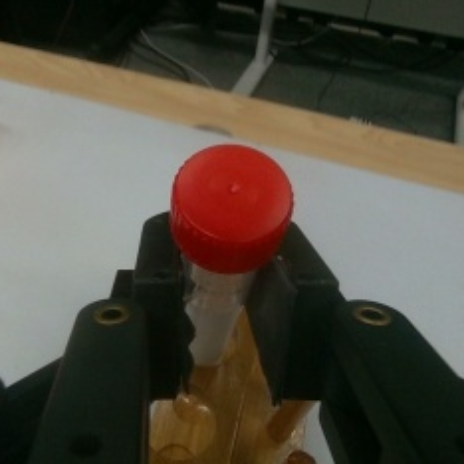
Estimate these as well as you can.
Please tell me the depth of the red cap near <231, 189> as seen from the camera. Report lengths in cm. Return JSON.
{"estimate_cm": 8.0}
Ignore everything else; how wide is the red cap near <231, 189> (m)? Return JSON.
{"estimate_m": 0.022}
